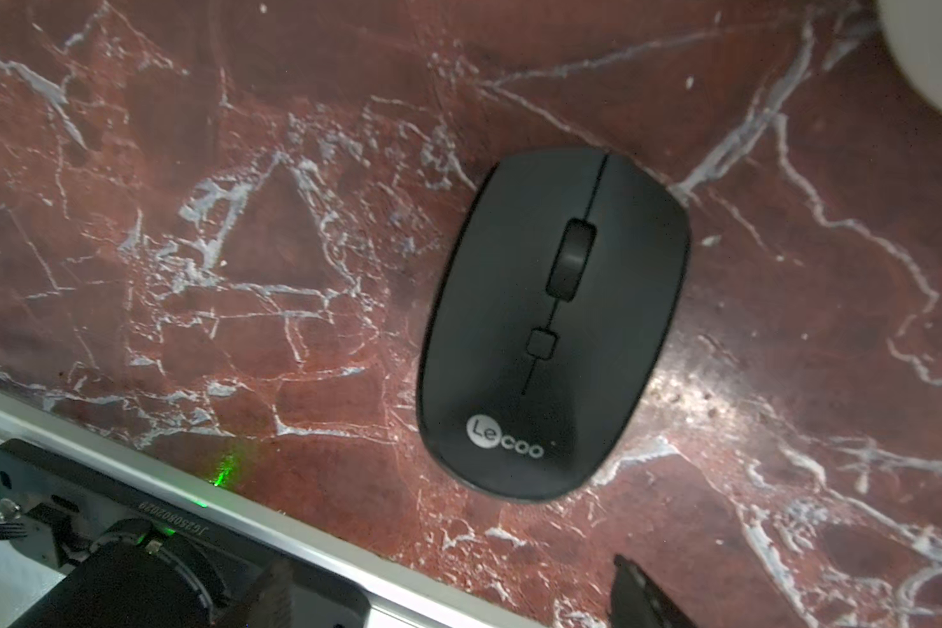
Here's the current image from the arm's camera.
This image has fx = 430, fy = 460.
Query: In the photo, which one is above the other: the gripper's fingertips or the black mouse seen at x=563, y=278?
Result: the black mouse seen at x=563, y=278
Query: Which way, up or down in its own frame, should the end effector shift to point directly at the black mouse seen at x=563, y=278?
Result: up
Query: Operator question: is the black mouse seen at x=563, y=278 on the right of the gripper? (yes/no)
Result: yes
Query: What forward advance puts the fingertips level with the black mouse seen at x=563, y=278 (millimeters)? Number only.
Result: 31
